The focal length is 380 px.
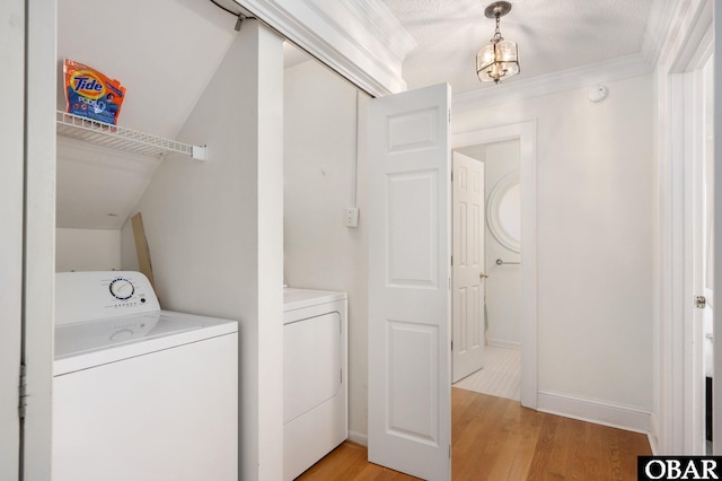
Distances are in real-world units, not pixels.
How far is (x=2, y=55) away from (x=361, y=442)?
91.0 inches

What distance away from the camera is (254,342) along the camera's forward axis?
1.48 meters

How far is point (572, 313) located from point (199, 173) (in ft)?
8.40

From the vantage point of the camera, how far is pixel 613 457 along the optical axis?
2.15m

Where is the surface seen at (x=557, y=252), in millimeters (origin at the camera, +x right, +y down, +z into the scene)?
(1418, 85, 2764)

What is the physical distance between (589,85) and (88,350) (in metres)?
3.15

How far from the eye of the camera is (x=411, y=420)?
2.01m

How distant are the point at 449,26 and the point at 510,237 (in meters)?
2.88

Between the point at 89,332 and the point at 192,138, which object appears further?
the point at 192,138

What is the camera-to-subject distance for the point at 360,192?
7.61 feet

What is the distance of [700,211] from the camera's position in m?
1.95

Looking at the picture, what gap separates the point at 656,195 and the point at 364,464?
2362 mm

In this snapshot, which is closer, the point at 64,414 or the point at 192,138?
the point at 64,414

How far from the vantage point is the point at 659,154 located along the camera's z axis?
2.23 metres

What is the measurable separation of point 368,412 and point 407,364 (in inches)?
16.0

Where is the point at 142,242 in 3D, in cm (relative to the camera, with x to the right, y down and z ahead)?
(-107, 1, 188)

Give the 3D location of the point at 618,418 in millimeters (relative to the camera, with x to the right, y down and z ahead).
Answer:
(1700, 1172, 2531)

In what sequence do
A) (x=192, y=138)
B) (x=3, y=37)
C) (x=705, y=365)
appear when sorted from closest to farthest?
1. (x=3, y=37)
2. (x=192, y=138)
3. (x=705, y=365)

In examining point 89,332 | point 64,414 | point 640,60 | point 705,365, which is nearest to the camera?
point 64,414

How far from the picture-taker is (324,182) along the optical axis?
2.47 meters

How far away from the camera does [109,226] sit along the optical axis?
1.99 metres

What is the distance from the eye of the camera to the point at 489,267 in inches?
182

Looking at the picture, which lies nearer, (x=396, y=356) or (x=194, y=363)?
(x=194, y=363)
